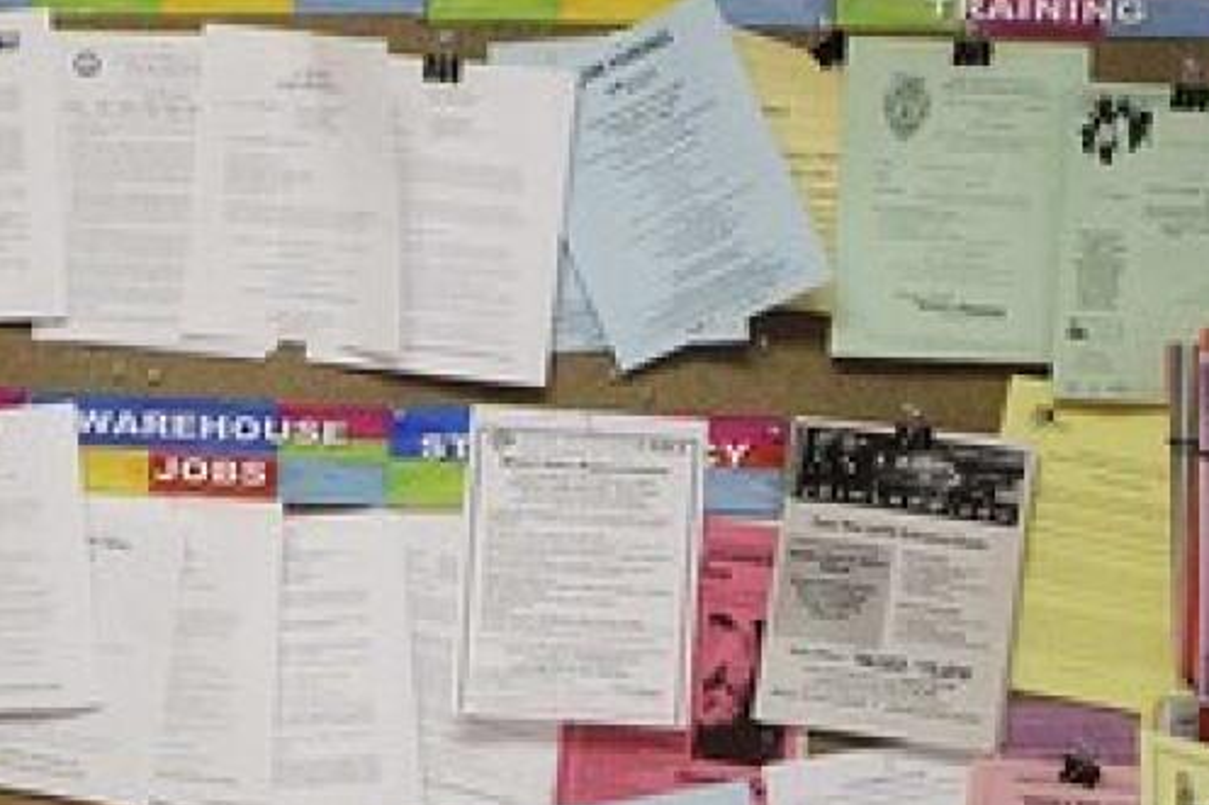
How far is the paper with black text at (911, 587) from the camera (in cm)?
175.4
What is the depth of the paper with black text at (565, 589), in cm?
177.9
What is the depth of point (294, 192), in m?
1.779
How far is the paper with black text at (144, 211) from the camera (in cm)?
179.7
